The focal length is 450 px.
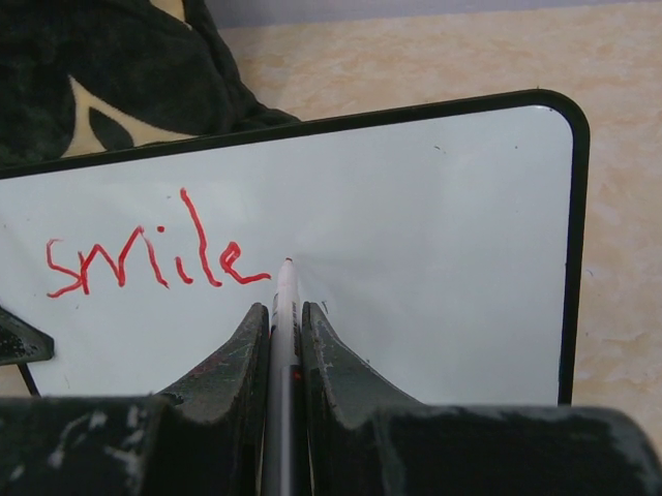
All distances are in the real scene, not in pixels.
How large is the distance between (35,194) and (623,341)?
1.195 feet

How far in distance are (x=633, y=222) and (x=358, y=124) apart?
0.28 m

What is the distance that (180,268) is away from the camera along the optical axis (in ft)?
0.70

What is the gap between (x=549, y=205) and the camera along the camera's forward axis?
0.599 feet

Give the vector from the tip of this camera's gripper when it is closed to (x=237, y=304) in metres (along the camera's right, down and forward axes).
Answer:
(-0.033, 0.006, 0.071)

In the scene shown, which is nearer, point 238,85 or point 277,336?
point 277,336

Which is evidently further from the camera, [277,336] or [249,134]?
[249,134]

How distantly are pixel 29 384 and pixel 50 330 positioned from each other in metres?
0.05

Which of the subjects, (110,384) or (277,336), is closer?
(277,336)

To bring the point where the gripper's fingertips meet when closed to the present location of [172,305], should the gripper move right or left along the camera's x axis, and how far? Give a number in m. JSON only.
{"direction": "left", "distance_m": 0.068}

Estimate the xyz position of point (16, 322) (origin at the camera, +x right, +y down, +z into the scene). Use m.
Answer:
(-0.173, 0.041, 0.232)

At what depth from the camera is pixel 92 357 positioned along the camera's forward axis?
0.796ft

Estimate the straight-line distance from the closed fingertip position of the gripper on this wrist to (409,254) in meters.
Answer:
0.07

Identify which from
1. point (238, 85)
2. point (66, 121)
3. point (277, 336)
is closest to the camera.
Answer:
point (277, 336)

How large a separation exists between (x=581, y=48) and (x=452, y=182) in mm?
400

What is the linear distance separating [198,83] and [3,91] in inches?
6.56

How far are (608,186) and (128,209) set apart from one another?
366mm

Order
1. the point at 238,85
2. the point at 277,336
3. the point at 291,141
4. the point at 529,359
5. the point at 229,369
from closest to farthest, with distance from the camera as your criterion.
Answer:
the point at 229,369, the point at 277,336, the point at 291,141, the point at 529,359, the point at 238,85

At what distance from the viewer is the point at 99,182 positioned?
20.3cm

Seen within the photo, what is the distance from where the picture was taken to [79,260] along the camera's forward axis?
0.22m

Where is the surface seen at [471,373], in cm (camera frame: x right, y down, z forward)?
(6.6, 6.0, 21.7)

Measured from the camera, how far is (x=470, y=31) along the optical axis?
0.52m

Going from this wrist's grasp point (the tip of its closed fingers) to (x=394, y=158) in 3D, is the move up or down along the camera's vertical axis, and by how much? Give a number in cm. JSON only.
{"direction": "up", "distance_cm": 5.7}

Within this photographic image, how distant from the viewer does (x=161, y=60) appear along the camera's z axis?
15.82 inches

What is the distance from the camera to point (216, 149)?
19.0 cm

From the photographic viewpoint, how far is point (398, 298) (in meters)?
0.21

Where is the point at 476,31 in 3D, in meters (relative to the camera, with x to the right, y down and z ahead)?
(0.164, -0.247, 0.519)
